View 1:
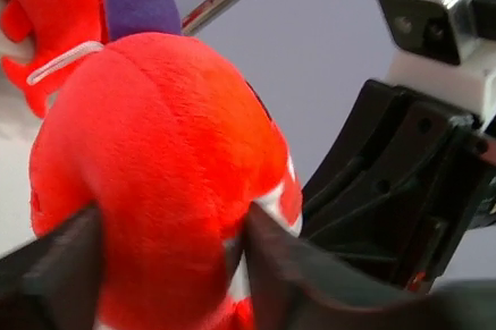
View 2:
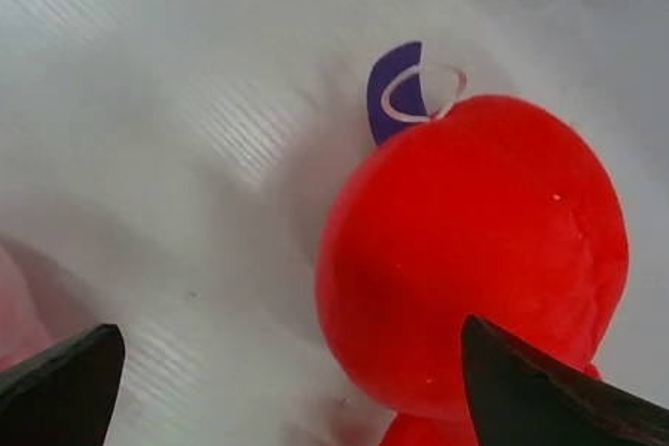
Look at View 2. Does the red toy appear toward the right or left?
Right
